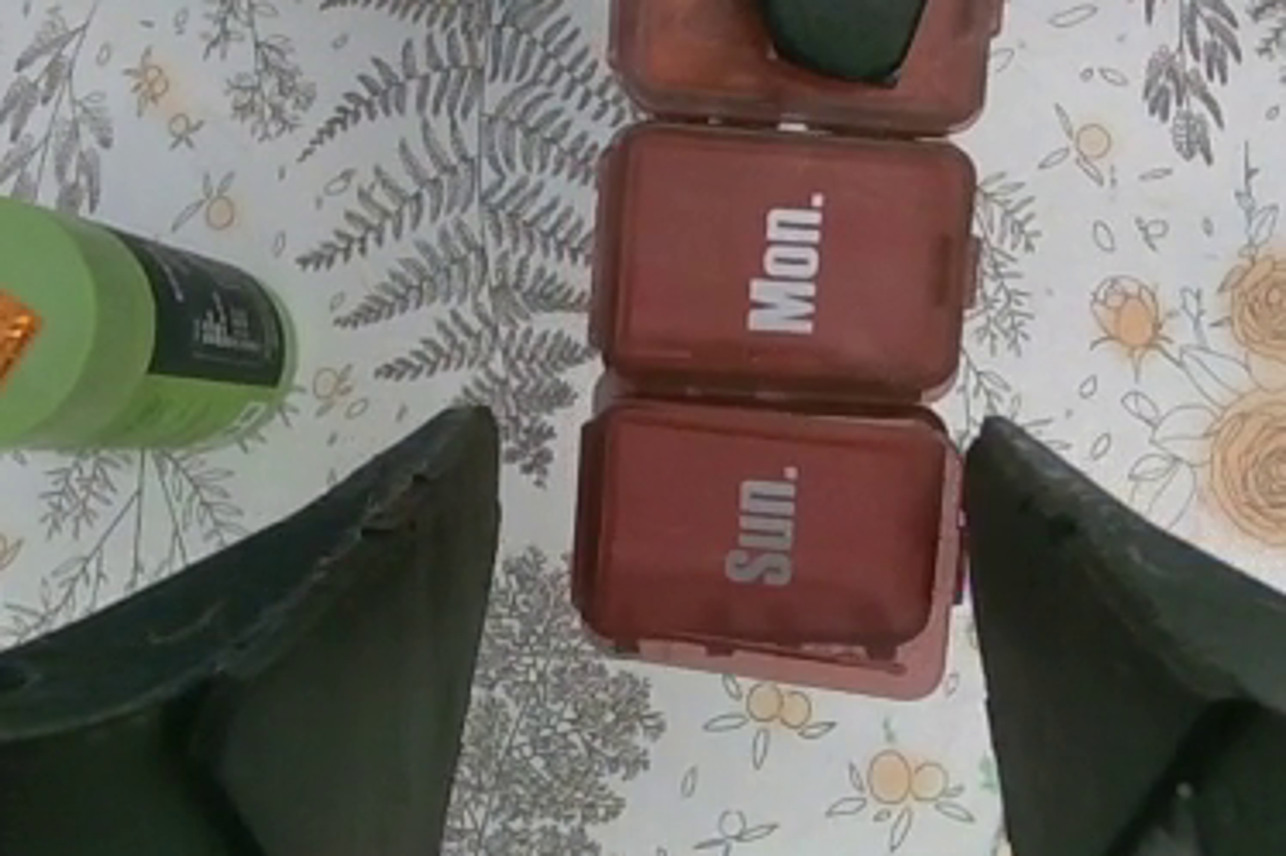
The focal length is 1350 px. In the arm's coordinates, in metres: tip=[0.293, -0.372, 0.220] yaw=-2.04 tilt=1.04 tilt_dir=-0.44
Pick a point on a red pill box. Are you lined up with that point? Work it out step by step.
Red pill box: at (778, 262)
Going straight down, the gripper lands at: (723, 447)
Gap right in the picture ≈ 0.007 m
Gap up in the picture ≈ 0.018 m
Picture right, in the arm's axes = (cos(yaw), sin(yaw)) = (cos(-2.04), sin(-2.04)) = (-0.452, -0.892)
Picture up, in the arm's axes = (-sin(yaw), cos(yaw)) = (0.892, -0.452)
Move = gap right · picture right + gap up · picture up = 0.007 · (-0.452, -0.892) + 0.018 · (0.892, -0.452) = (0.013, -0.014) m
Target = tip + move = (0.293, -0.372) + (0.013, -0.014) = (0.306, -0.386) m
Distance to move = √(0.013² + (-0.014)²) = 0.019 m
Lined up (within 0.02 m)? 0.019 < 0.02, so yes
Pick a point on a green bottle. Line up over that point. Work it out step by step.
Green bottle: at (15, 328)
Going straight down, the gripper lands at: (723, 447)
Gap right in the picture ≈ -0.141 m
Gap up in the picture ≈ 0.025 m
Picture right, in the arm's axes = (cos(yaw), sin(yaw)) = (cos(-2.04), sin(-2.04)) = (-0.452, -0.892)
Picture up, in the arm's axes = (-sin(yaw), cos(yaw)) = (0.892, -0.452)
Move = gap right · picture right + gap up · picture up = -0.141 · (-0.452, -0.892) + 0.025 · (0.892, -0.452) = (0.086, 0.114) m
Target = tip + move = (0.293, -0.372) + (0.086, 0.114) = (0.379, -0.258) m
Distance to move = √(0.086² + 0.114²) = 0.143 m
Lined up before moving (within 0.02 m)? 0.143 ≥ 0.02, so no
